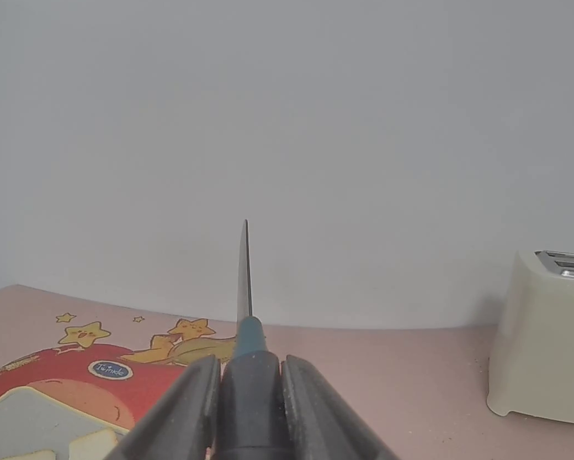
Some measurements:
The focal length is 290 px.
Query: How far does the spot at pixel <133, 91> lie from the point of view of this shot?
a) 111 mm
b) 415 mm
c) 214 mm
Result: b
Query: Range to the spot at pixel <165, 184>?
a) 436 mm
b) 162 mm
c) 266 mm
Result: a
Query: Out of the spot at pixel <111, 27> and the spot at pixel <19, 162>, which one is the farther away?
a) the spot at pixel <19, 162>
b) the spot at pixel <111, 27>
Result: a
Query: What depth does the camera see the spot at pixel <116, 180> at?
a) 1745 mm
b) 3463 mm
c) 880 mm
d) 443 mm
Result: d
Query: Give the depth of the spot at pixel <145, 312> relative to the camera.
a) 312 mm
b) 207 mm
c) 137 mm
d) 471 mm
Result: d
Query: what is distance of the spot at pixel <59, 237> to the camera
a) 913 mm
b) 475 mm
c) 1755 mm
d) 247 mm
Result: b
